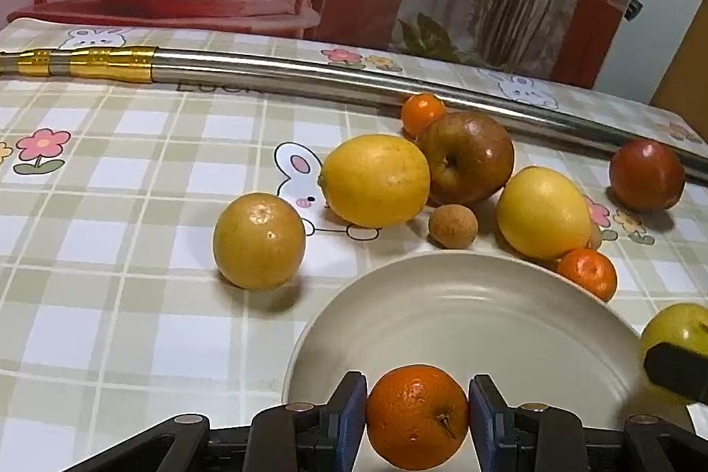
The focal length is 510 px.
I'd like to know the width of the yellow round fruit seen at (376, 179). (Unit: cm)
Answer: 6.2 cm.
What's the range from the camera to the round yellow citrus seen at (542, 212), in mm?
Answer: 295 mm.
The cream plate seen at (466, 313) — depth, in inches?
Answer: 10.3 in.
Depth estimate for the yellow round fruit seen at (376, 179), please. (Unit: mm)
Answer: 268 mm.
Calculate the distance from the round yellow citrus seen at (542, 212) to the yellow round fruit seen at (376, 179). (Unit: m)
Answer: 0.101 m.
